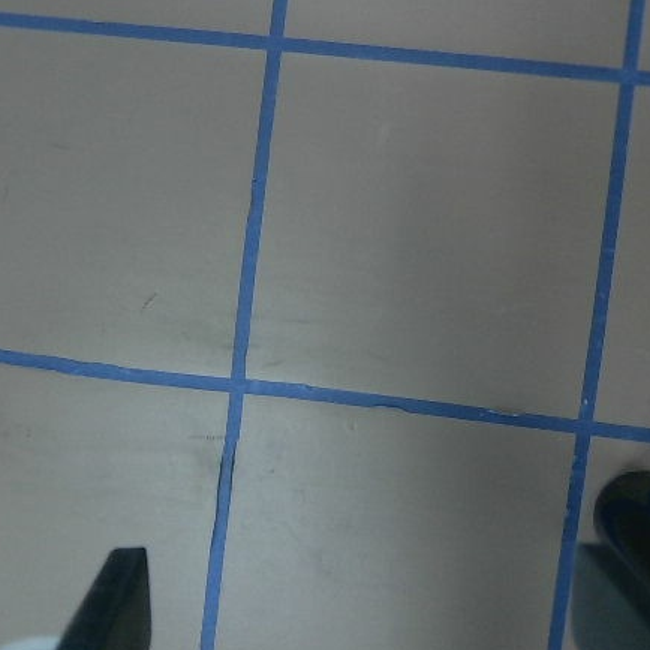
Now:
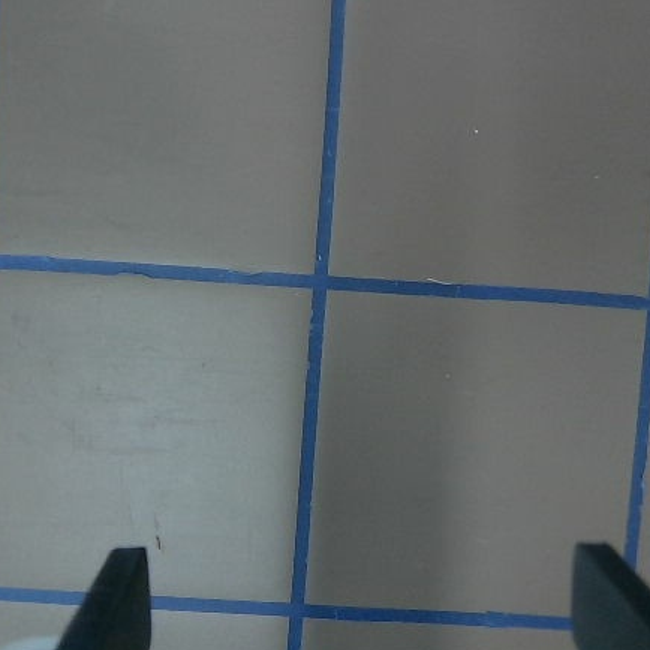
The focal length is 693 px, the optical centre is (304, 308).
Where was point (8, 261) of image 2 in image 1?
[266, 387]
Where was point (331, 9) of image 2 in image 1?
[613, 147]
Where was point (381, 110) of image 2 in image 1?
out of view
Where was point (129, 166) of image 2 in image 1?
[393, 299]
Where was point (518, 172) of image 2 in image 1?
out of view
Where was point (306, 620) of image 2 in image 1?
out of view
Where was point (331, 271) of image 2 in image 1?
[597, 417]
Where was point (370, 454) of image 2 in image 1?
hidden
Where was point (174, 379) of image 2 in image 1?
[425, 517]
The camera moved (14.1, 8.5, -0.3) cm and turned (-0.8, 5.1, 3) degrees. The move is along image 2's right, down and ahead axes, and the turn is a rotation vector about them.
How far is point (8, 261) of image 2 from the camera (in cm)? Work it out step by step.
In image 1: (266, 387)
Lens distortion: small
Corrected for the turn = (266, 387) rotated by (0.8, -5.1, -3) degrees = (208, 381)
Shift in x = 208 - 8 = 200 px
Pixels from centre = 208 - 304 = -96 px
Depth = (focal length × move right - pixels from centre × move ahead) / shift = (693 × 14.1 - (-96) × (-0.3)) / 200 = (9771.3 - 28.8) / 200 = 9742.5 / 200 = 48.7 cm
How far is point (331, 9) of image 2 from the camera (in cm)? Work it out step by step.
In image 1: (613, 147)
Lens distortion: small
Corrected for the turn = (613, 147) rotated by (0.8, -5.1, -3) degrees = (534, 129)
Shift in x = 534 - 331 = 203 px
Pixels from centre = 534 - 304 = 230 px
Depth = (focal length × move right - pixels from centre × move ahead) / shift = (693 × 14.1 - 230 × (-0.3)) / 203 = (9771.3 - (-69)) / 203 = 9840.3 / 203 = 48.5 cm
